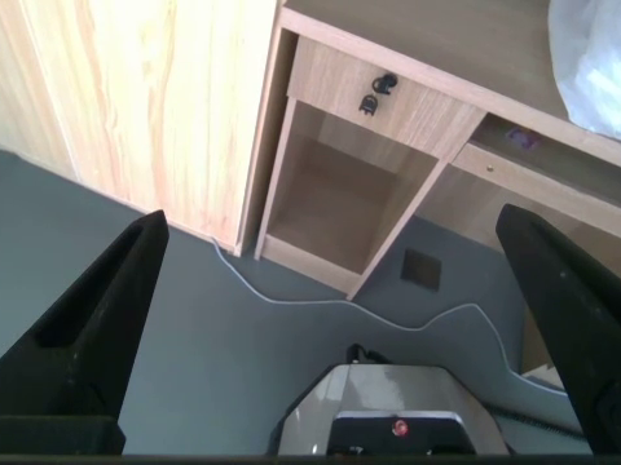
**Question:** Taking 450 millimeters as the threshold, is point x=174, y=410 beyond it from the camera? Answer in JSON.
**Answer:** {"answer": true}

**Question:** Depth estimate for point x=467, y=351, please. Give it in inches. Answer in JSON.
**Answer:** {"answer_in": 45.3}

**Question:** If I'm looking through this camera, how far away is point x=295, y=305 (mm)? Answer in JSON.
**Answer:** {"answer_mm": 1112}

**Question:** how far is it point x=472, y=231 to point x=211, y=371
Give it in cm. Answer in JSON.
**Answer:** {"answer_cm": 89.6}

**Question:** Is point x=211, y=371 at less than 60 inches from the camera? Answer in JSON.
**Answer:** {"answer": true}

